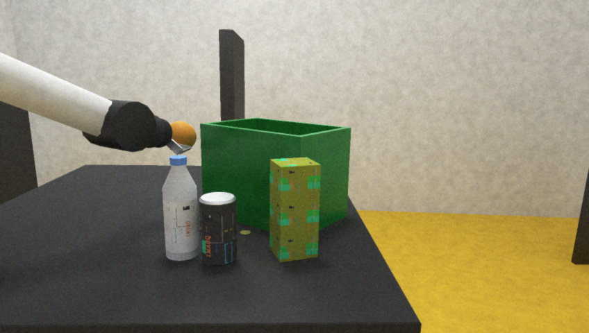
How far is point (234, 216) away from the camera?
2.352 feet

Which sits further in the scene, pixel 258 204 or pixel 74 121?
pixel 258 204

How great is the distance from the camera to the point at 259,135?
33.48 inches

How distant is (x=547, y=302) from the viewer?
2.101 meters

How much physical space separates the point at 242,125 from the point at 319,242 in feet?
1.307

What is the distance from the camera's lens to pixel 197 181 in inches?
50.33

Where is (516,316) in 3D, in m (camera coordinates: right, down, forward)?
(1.094, 0.738, 1.973)

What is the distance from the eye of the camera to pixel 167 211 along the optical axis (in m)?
0.721

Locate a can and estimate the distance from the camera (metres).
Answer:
(218,228), 0.699 metres

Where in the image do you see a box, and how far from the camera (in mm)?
[294, 208], 724 mm

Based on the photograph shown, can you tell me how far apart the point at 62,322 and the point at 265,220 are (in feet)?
1.410

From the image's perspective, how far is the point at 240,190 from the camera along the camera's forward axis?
0.914 metres

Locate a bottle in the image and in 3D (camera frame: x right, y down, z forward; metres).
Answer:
[180, 211], at (-0.205, 0.082, 0.718)

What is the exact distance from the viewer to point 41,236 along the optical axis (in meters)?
0.832

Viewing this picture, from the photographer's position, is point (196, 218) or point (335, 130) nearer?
point (196, 218)

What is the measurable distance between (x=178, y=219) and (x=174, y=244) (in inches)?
1.95

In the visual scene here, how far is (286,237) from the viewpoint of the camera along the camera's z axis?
2.398 feet

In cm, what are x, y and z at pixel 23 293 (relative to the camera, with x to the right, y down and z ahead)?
(-42.0, 19.7, 62.0)

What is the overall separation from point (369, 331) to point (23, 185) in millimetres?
1968

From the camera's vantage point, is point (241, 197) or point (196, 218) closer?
point (196, 218)
